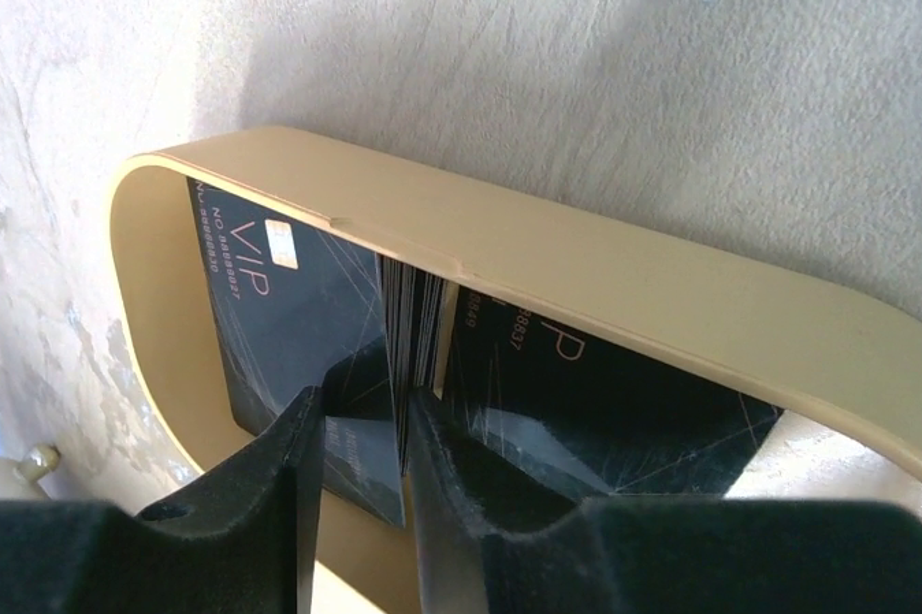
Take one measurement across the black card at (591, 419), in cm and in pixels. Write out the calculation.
Actual span ≈ 6.4 cm
Edge pixels: (448, 365), (738, 476)
Apparent span = √((738 - 448)² + (476 - 365)²) = 311 px
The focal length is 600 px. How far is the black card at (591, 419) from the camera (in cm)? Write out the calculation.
Distance from the camera = focal length × actual span / apparent span = 600 × 6.4 / 311 = 12.3 cm
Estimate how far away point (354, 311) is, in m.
0.130
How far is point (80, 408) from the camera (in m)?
0.384
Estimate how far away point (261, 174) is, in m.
0.114
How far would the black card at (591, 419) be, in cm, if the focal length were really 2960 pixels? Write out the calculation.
Distance from the camera = focal length × actual span / apparent span = 2960 × 6.4 / 311 = 60.9 cm
